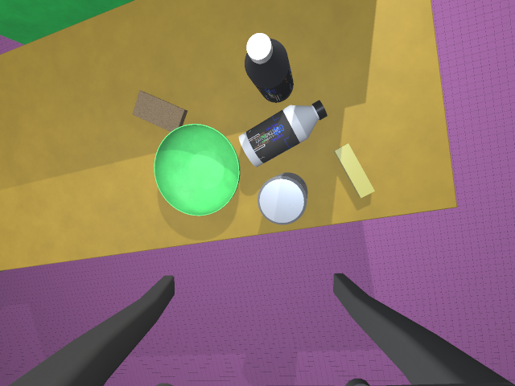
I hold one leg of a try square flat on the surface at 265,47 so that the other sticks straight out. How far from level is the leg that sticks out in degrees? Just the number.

90

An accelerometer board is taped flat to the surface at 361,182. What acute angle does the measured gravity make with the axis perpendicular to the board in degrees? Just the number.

0

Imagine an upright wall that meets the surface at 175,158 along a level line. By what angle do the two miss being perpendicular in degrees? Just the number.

36

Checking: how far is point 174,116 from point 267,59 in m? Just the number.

0.25

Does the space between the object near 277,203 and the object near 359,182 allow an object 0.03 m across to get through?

yep

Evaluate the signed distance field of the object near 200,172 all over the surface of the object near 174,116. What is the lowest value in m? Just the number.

0.02

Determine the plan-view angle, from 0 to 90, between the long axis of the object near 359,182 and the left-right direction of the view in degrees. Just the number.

60

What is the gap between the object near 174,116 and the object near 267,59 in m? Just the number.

0.15

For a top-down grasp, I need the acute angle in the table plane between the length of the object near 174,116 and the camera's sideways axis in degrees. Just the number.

23

